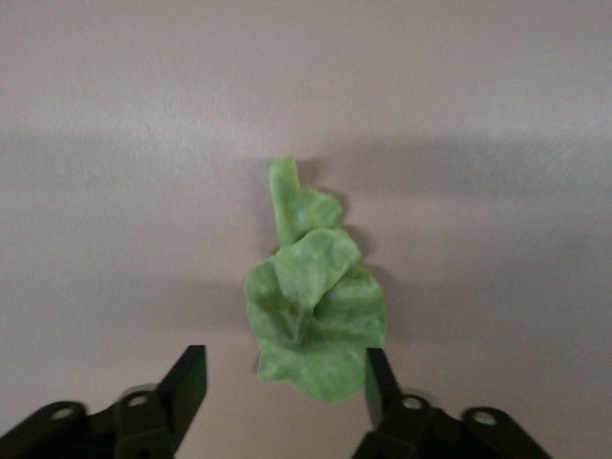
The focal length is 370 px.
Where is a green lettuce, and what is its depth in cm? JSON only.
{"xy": [316, 305], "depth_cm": 21.1}
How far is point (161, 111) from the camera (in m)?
0.208
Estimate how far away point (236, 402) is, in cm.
24.6
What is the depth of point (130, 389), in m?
0.246
